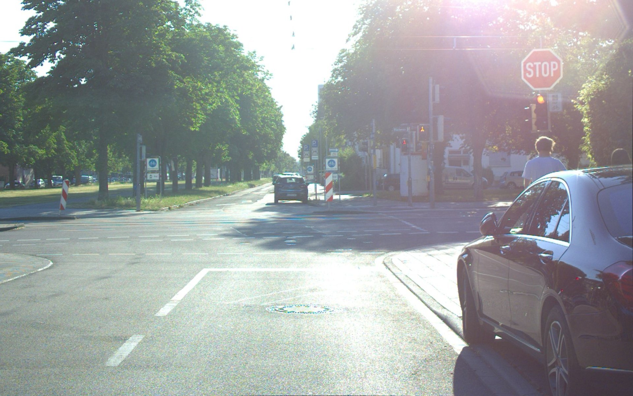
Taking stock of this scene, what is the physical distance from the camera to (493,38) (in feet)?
161

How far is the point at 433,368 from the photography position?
8.64 m

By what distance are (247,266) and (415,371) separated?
399 inches

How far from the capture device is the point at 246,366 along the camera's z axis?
8.61 meters

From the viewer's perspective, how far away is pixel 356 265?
747 inches

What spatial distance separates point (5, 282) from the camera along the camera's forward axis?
15.0 meters

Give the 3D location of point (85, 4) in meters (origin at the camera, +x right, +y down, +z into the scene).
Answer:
(-10.26, -8.44, 50.64)

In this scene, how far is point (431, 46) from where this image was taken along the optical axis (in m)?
48.9

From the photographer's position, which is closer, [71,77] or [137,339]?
[137,339]

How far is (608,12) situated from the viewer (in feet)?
75.1

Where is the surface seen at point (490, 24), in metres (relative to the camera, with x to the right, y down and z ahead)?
(7.45, -7.14, 47.83)

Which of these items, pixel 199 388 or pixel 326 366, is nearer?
pixel 199 388

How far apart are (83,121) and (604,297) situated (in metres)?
46.3

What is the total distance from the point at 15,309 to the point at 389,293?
16.2ft

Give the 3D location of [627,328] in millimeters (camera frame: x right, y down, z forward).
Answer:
(1592, 676, 5741)

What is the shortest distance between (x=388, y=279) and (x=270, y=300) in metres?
3.63

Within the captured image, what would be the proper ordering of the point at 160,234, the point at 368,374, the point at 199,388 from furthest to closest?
the point at 160,234 → the point at 368,374 → the point at 199,388

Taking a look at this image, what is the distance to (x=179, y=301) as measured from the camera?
13.1 metres

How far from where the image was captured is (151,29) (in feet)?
171

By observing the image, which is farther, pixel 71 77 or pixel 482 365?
pixel 71 77

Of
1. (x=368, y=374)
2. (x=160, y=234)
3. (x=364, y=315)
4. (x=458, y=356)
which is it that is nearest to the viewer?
(x=368, y=374)

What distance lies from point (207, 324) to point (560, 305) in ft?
15.6

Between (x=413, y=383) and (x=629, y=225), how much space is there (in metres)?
2.50
